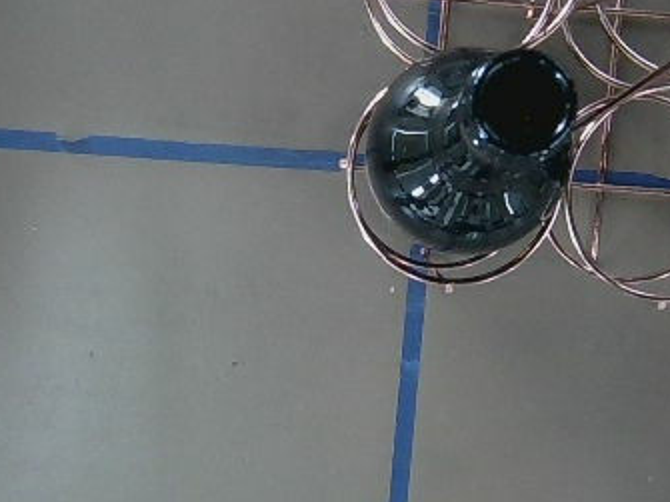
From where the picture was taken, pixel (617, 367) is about 48.3 centimetres away.
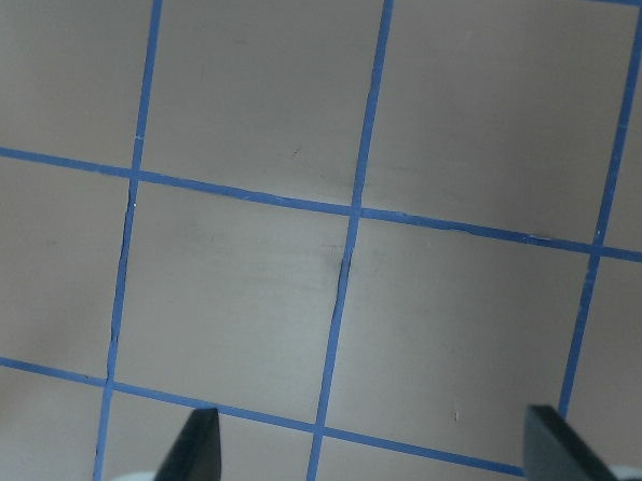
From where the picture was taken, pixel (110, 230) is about 55.3 centimetres away.
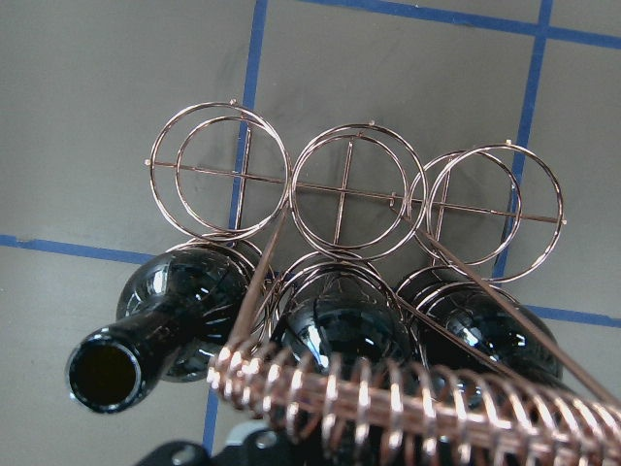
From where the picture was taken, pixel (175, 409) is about 41.5 centimetres away.
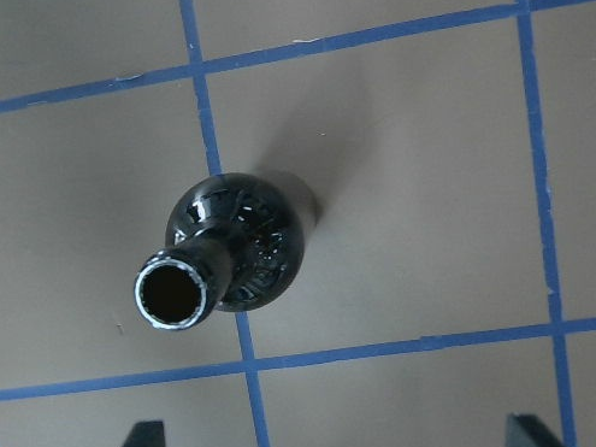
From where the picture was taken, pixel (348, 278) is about 43.4 centimetres away.
